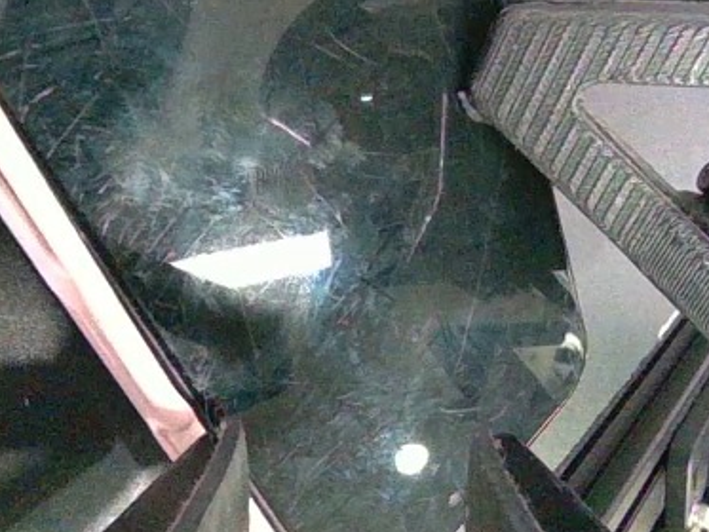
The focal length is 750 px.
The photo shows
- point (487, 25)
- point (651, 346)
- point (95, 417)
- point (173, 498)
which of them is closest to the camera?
point (173, 498)

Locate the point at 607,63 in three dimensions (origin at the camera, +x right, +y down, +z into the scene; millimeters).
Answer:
(34, -27, 99)

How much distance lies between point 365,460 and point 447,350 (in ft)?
0.079

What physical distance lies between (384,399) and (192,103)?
0.199 feet

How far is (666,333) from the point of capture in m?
0.304

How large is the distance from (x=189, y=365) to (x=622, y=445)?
0.752 ft

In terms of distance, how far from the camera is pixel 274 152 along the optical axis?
96mm

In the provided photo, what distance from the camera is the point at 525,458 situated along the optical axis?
0.274 feet

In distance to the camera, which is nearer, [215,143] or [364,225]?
[215,143]

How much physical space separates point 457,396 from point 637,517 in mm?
192

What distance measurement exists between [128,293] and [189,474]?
0.021 meters

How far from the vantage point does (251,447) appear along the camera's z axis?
0.106m

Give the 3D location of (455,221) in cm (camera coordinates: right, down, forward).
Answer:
(1.7, -0.8, 12.7)

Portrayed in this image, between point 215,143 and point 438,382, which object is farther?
point 438,382

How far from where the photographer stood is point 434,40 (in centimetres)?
11.4

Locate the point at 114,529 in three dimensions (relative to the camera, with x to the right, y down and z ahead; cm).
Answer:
(-2.1, 2.3, 6.7)

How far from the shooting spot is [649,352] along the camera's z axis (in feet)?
0.945

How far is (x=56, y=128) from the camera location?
0.075 m

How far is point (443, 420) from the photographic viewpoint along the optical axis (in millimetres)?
137

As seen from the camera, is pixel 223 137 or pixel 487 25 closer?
pixel 223 137

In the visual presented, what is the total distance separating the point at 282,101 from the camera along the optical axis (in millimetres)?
95

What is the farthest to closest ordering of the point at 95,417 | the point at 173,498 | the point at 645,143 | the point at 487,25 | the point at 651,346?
the point at 651,346 → the point at 645,143 → the point at 487,25 → the point at 95,417 → the point at 173,498
